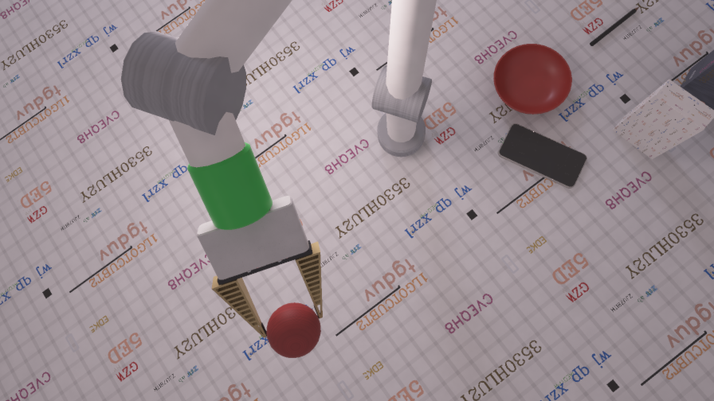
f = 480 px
Estimate the real-world distance between the bowl at pixel [532, 79] and the pencil at pixel [613, 26].
A) 0.126 m
B) 0.201 m
Answer:
B)
Depth check: is the pencil at pixel [613, 26] in front of the box at pixel [664, 120] from the camera's point of view?
A) No
B) Yes
Answer:
A)
Distance from camera to the phone at pixel [543, 155]: does it exceed 1.2 m?
A) Yes
B) No
Answer:
B)
Say which is more distant from the camera: the bowl at pixel [532, 79] or the spot at [284, 350].
A) the spot at [284, 350]
B) the bowl at pixel [532, 79]
Answer:
B)
